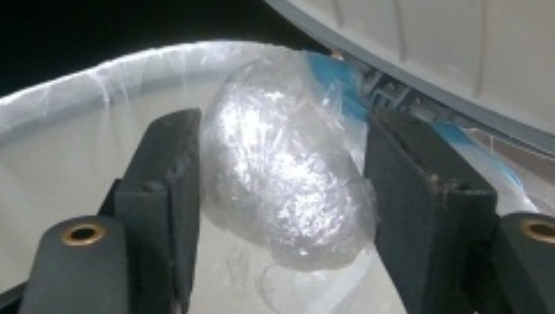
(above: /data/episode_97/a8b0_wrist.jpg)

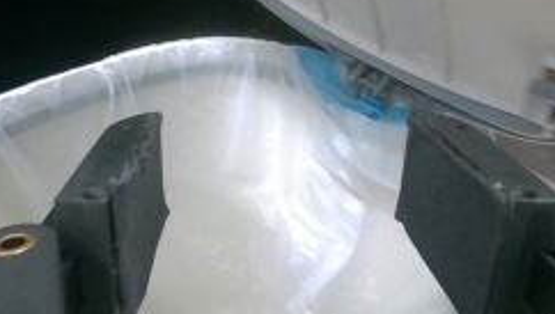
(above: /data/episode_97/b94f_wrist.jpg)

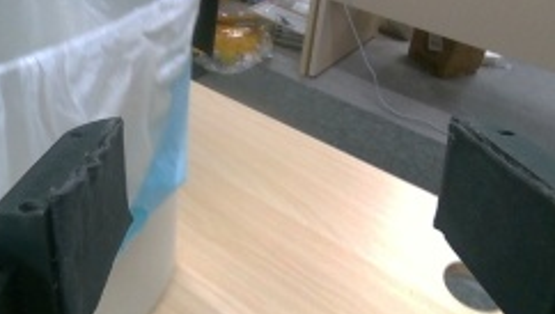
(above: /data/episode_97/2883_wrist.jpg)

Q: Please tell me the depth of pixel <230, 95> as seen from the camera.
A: 1.695 metres
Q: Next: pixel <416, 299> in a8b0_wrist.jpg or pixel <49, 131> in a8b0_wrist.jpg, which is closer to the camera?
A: pixel <416, 299> in a8b0_wrist.jpg
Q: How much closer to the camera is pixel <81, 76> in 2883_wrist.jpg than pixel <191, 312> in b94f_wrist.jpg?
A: 0.142 metres
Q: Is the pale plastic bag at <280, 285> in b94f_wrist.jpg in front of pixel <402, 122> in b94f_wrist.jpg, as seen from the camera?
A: no
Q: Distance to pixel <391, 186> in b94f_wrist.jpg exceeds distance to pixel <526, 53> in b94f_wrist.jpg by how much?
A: 0.075 metres
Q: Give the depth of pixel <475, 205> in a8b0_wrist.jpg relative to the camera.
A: 0.075 metres
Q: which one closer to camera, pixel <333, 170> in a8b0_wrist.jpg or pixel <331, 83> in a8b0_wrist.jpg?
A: pixel <333, 170> in a8b0_wrist.jpg
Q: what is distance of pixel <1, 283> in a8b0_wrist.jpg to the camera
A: 0.207 metres
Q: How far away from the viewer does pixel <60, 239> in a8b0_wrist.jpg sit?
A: 0.066 metres
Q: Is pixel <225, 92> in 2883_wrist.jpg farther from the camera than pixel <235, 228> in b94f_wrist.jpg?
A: yes
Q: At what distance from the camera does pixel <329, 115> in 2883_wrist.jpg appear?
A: 1.664 metres
